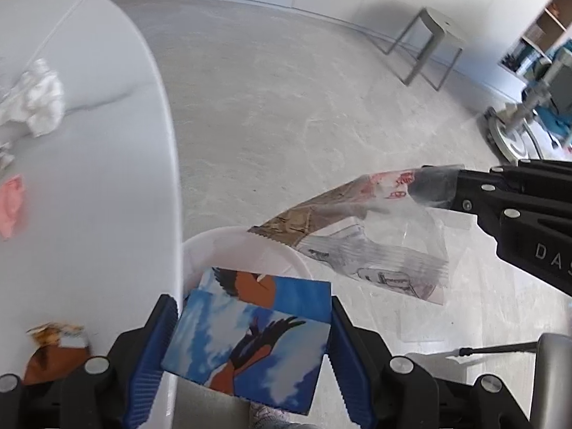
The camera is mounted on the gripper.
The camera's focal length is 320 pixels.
3D distance between the blue carton at [254, 348] and the white bin at [202, 244] - 41.3 centimetres
width of the blue carton at [254, 348] - 4.8 centimetres
